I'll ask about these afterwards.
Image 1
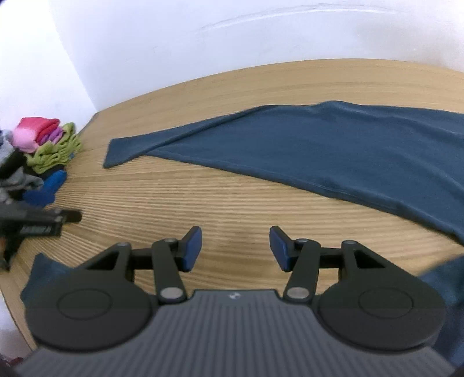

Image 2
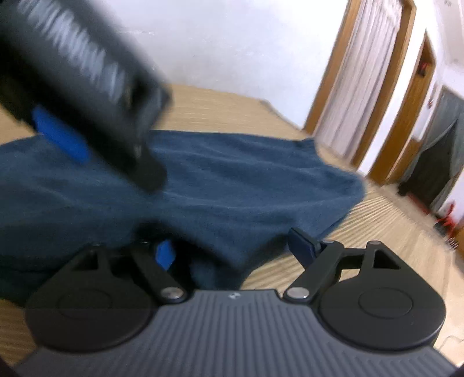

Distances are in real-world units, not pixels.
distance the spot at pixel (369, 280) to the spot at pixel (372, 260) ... 1.8 cm
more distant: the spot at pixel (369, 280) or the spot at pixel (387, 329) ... the spot at pixel (369, 280)
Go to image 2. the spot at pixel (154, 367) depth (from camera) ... 3.4 cm
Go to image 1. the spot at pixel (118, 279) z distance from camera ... 6.2 cm
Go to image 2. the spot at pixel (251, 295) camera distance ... 6.1 cm
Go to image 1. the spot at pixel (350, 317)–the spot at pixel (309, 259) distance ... 3.7 cm
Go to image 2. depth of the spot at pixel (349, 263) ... 8.9 cm
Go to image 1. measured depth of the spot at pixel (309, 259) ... 8.3 cm
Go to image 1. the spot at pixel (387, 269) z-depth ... 6.4 cm
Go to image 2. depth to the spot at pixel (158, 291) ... 6.1 cm
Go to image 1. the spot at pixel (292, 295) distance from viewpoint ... 6.0 cm
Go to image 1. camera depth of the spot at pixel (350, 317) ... 4.7 cm
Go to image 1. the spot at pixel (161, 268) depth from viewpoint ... 7.5 cm
